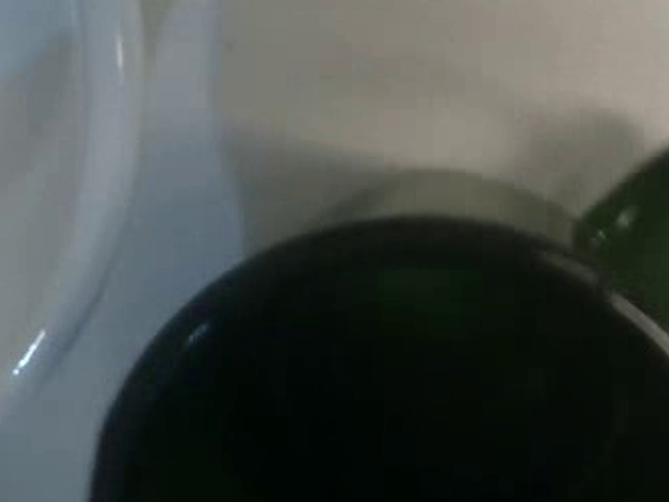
range to the spot at pixel x=1, y=283: 8.9 in.
farther object (the spot at pixel x=661, y=246 | the spot at pixel x=3, y=192): The spot at pixel x=3, y=192.
sensor-to-spot at pixel x=354, y=80 distance: 8.8 in.
camera depth of the spot at pixel x=51, y=419: 9.7 in.
depth at the spot at pixel x=102, y=322: 9.5 in.
camera range to the spot at pixel x=535, y=198: 8.6 in.
the spot at pixel x=661, y=246 ↔ the spot at pixel x=1, y=283 distance: 4.6 in.
